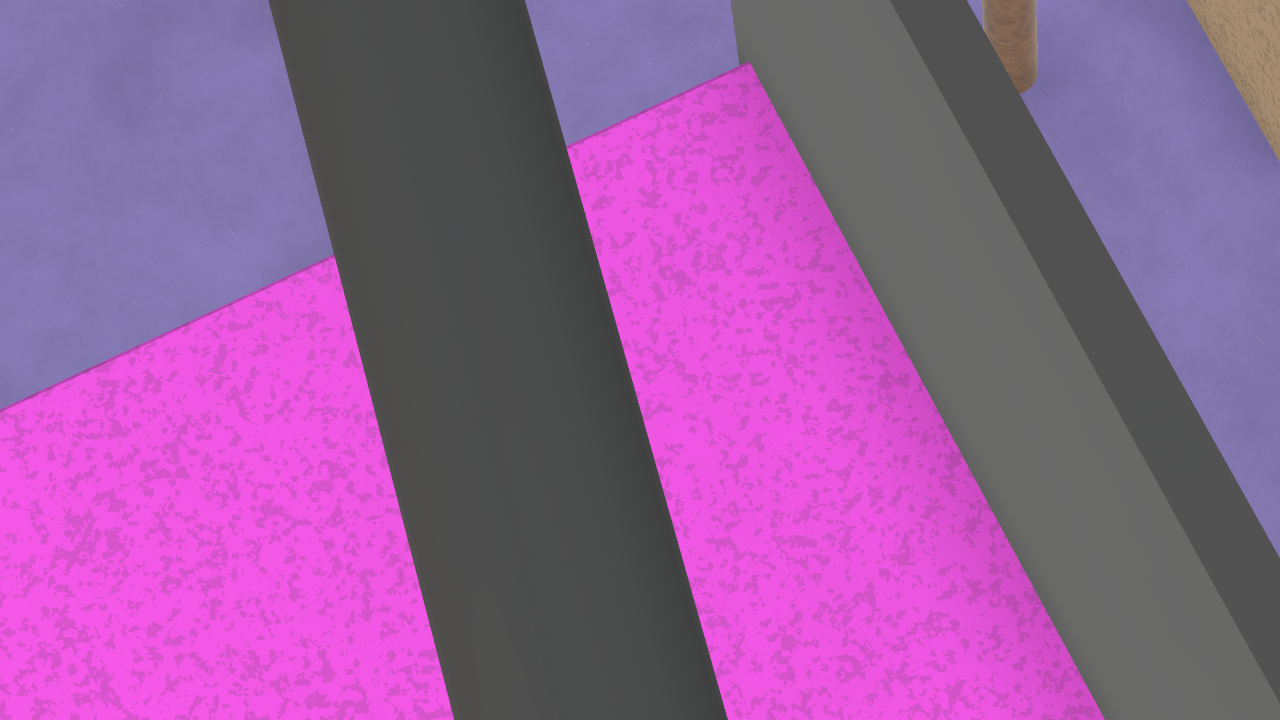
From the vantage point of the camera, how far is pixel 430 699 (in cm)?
189.7

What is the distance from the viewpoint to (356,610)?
6.269 feet

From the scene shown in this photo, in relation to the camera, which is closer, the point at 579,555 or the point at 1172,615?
the point at 579,555

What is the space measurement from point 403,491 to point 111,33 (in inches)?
68.44

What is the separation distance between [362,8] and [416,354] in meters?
0.093

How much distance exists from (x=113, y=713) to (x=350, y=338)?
15.5 centimetres

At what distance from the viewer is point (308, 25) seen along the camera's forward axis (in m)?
1.381

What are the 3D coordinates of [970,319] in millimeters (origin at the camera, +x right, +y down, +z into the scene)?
(104, -13, 1774)

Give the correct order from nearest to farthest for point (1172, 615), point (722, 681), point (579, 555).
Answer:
point (579, 555) < point (1172, 615) < point (722, 681)

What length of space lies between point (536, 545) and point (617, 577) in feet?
0.066

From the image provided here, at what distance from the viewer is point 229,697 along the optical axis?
1902 millimetres

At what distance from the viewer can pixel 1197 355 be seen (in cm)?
293.1

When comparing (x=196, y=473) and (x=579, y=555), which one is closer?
(x=579, y=555)

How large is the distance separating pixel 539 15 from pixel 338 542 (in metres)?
1.139

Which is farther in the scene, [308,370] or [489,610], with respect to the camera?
[308,370]

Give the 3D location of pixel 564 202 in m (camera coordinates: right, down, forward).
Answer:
(-0.018, -0.038, 1.359)

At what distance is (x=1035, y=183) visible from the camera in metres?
1.631

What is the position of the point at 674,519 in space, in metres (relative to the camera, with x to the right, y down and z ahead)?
(0.012, 0.054, 1.915)

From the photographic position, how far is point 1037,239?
5.331ft

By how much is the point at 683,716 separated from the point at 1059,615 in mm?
593

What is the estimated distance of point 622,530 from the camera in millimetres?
1310

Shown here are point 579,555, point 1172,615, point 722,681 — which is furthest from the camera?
point 722,681

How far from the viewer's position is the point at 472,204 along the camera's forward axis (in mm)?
1344
